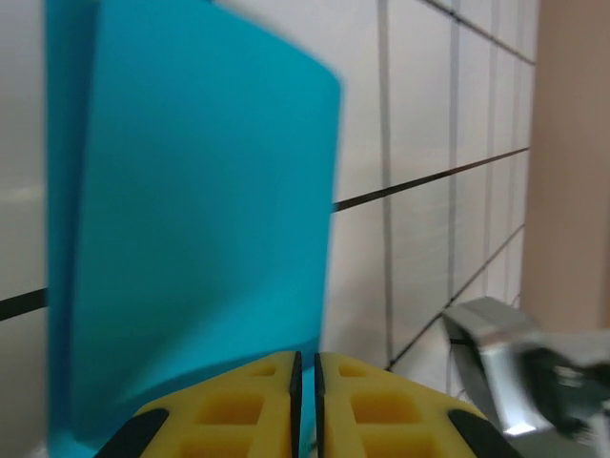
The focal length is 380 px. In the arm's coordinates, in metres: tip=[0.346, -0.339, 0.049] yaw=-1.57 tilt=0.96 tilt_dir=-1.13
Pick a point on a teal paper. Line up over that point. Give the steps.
Teal paper: pixel (195, 233)
Spot straight below the gripper: (224, 338)
Offset right in the image ≈ -0.009 m
Offset up in the image ≈ 0.033 m
Image right, in the arm's axes = (cos(yaw), sin(yaw)) = (cos(-1.57), sin(-1.57)) = (0.001, -1.000)
Image up, in the arm's axes = (-sin(yaw), cos(yaw)) = (1.000, 0.001)
Move = offset right × image right + offset up × image up = -0.009 × (0.001, -1.000) + 0.033 × (1.000, 0.001) = (0.033, 0.009) m
New position = tip + move = (0.346, -0.339) + (0.033, 0.009) = (0.379, -0.330) m
Length of the move = √(0.033² + 0.009²) = 0.034 m
Lined up already (within 0.02 m)? 0.034 ≥ 0.02, so no
